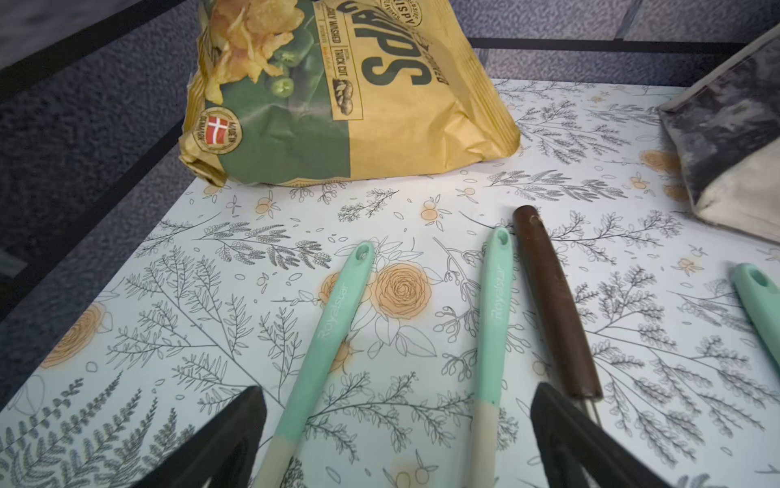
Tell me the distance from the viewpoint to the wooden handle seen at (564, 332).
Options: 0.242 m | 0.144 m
0.144 m
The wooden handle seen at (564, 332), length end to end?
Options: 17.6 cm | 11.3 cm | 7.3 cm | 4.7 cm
11.3 cm
